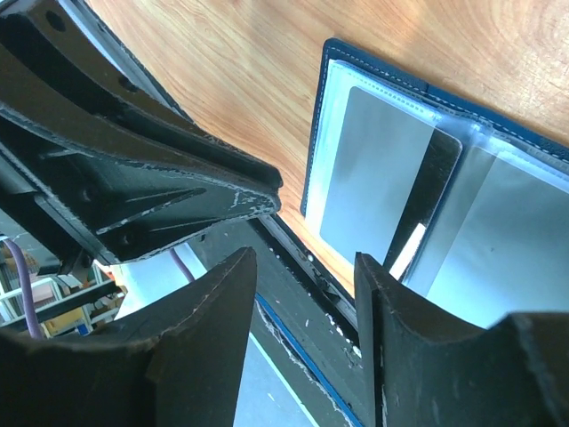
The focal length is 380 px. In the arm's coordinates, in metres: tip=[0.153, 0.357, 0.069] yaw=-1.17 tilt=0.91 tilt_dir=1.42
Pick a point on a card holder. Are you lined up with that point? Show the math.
Card holder: at (535, 193)
Where the gripper would land, going straight down: (379, 220)
Offset right in the image: about 0.062 m
Offset up in the image: about 0.033 m
Image right, in the arm's axes = (cos(yaw), sin(yaw)) = (cos(-1.17), sin(-1.17)) = (0.390, -0.921)
Image up, in the arm's axes = (-sin(yaw), cos(yaw)) = (0.921, 0.390)
Move = offset right * image right + offset up * image up = 0.062 * (0.390, -0.921) + 0.033 * (0.921, 0.390) = (0.055, -0.044) m
New position = tip + move = (0.153, 0.357) + (0.055, -0.044) = (0.208, 0.313) m
Length of the move = sqrt(0.055^2 + (-0.044)^2) = 0.070 m
Lined up (within 0.02 m)? 0.070 >= 0.02, so no
